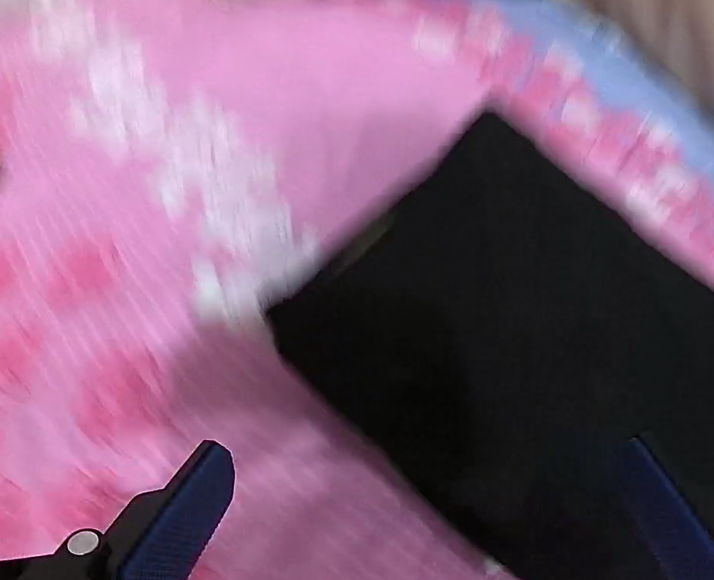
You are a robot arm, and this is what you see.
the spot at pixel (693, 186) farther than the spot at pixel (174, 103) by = 5.9 cm
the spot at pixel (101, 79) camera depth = 23.4 cm
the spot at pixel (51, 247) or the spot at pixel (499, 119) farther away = the spot at pixel (499, 119)
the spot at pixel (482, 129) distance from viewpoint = 20.7 cm
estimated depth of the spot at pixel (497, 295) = 17.6 cm
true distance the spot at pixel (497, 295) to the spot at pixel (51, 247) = 18.7 cm
